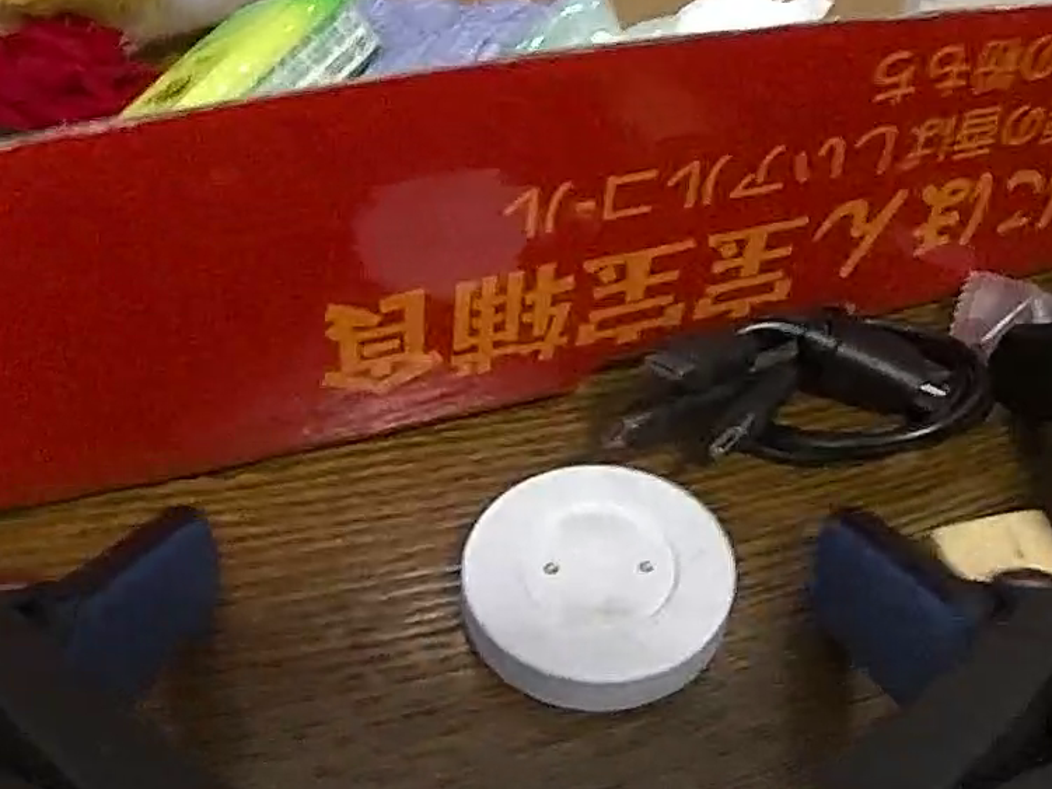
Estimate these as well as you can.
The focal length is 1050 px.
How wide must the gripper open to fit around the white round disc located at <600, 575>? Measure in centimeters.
4.0 centimeters
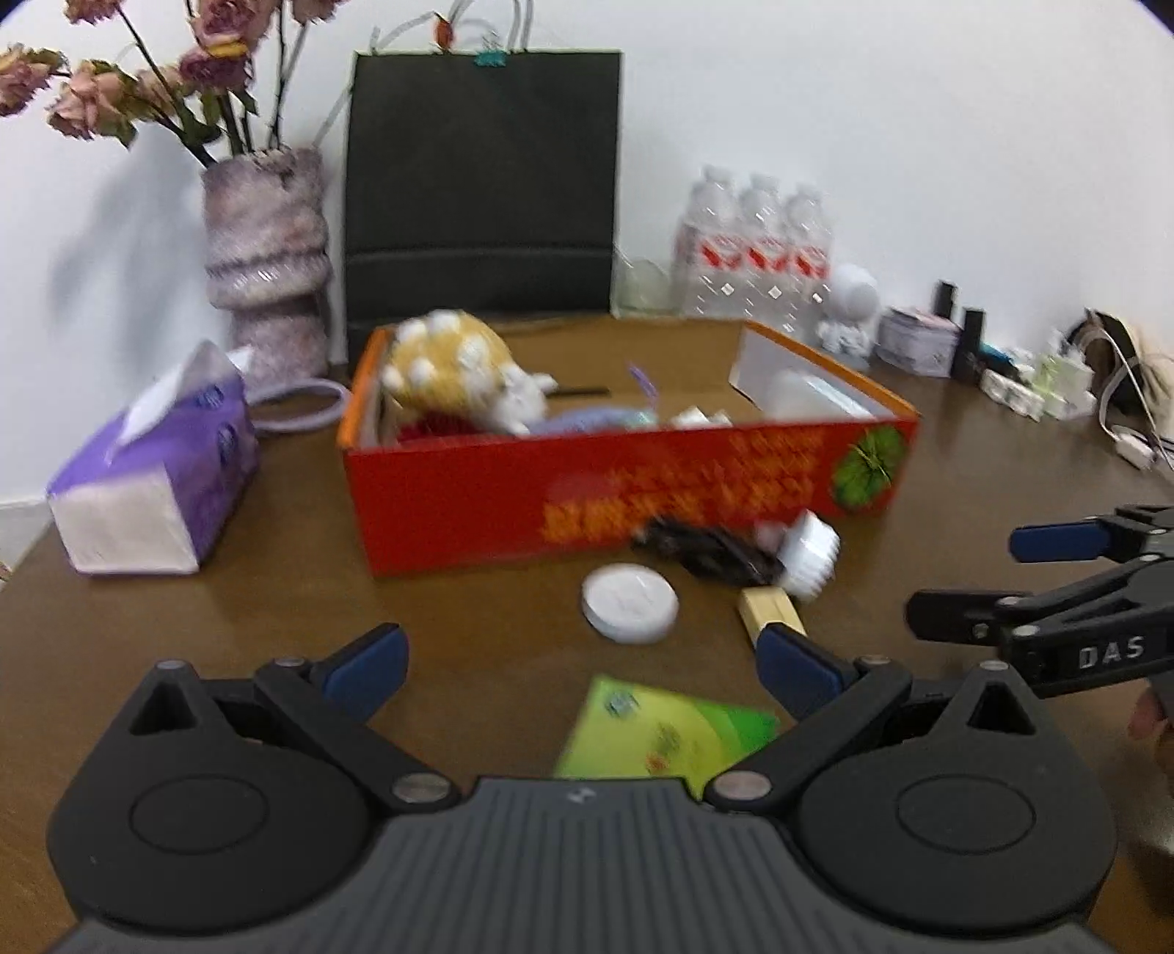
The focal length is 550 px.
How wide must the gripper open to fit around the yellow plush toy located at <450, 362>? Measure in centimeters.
5.4 centimeters
